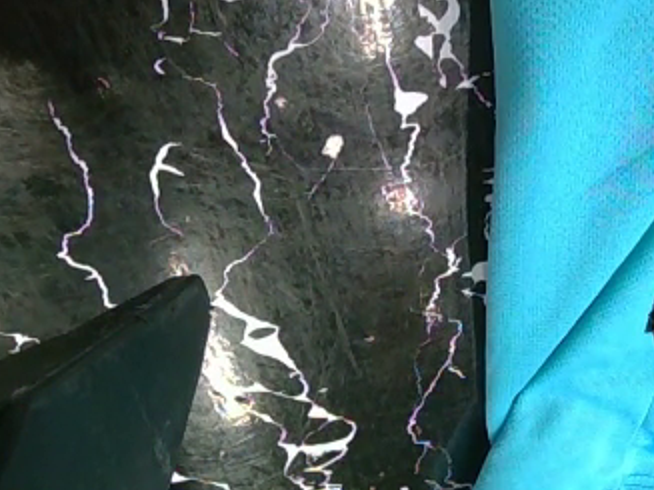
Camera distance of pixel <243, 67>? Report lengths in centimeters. ~16.8 cm
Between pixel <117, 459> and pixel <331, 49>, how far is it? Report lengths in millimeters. ~95 mm
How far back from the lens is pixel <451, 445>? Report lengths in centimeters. ~29.9 cm
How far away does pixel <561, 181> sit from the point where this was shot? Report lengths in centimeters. ~18.8 cm
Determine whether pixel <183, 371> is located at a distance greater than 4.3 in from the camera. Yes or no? yes
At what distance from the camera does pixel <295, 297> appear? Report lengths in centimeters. ~22.1 cm
